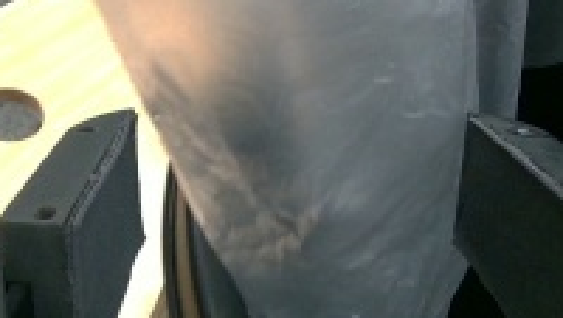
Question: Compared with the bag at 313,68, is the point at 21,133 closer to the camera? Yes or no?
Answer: no

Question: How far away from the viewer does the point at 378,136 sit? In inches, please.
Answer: approx. 4.2 in

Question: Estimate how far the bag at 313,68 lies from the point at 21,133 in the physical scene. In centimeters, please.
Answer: approx. 38.7 cm

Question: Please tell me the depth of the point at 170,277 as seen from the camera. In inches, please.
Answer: approx. 4.9 in

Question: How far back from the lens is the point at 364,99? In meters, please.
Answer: approx. 0.103 m

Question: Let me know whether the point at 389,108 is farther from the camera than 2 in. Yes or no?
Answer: yes

